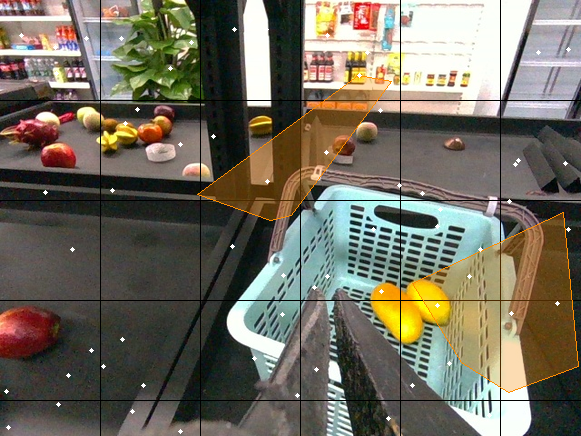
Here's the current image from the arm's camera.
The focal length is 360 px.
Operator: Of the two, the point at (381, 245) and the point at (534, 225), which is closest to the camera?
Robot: point at (534, 225)
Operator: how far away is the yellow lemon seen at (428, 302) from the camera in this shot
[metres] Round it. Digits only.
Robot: 0.60
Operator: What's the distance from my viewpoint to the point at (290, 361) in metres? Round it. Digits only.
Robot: 0.07
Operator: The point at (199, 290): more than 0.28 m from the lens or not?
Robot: yes
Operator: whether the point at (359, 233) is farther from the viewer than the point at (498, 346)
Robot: yes
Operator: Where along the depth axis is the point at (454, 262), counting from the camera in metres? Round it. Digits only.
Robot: 0.62
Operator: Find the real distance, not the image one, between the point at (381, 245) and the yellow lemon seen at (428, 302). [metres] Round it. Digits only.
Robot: 0.13
